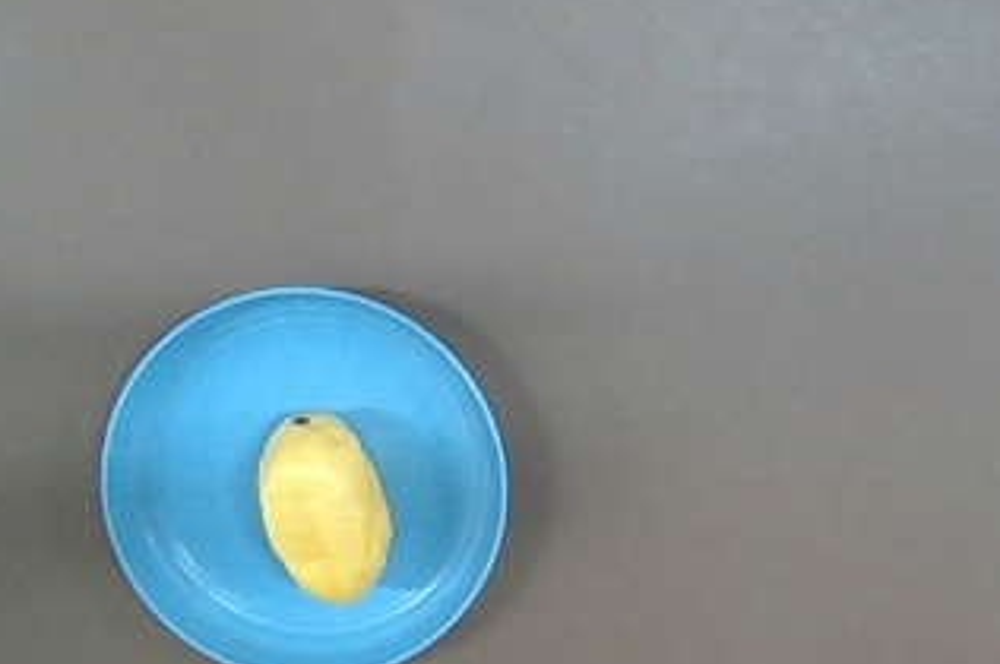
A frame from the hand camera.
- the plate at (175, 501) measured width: 197 millimeters
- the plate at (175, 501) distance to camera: 609 millimeters
